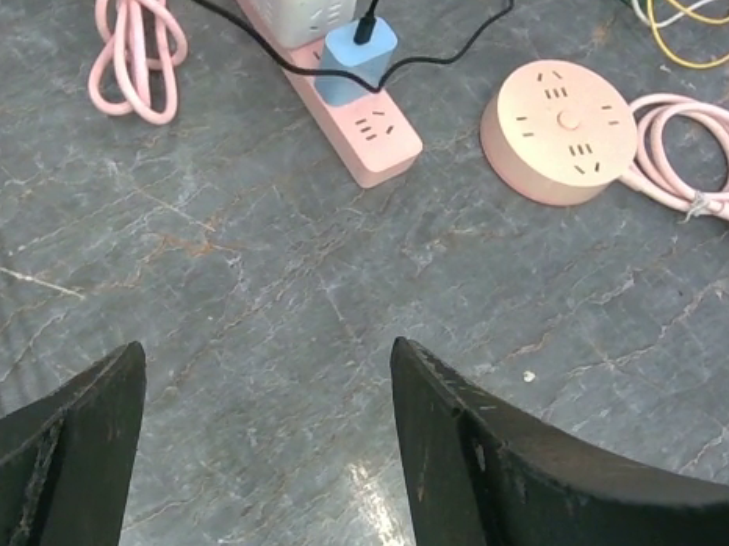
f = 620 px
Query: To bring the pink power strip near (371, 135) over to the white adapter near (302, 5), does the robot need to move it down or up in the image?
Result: up
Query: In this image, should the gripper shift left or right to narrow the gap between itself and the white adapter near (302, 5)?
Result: right
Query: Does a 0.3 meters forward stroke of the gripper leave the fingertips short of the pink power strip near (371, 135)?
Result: nope
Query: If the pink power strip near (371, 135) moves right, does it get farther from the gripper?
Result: yep
